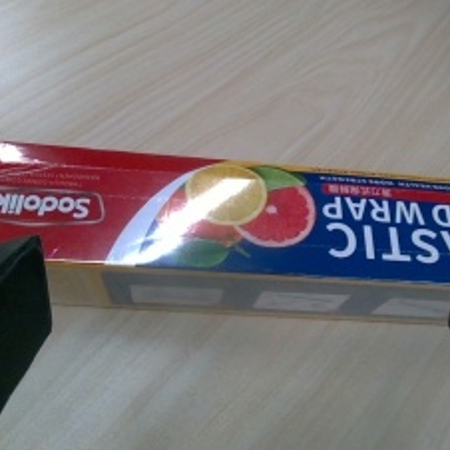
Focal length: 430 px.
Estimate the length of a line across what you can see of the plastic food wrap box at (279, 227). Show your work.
True size: about 6.6 cm
Opposite edges: (272, 313), (284, 166)
Size in the image = sqrt((284 - 272)^2 + (313 - 166)^2) = 147 px
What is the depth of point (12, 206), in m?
0.159
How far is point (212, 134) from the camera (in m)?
0.253
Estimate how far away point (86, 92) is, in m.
0.255
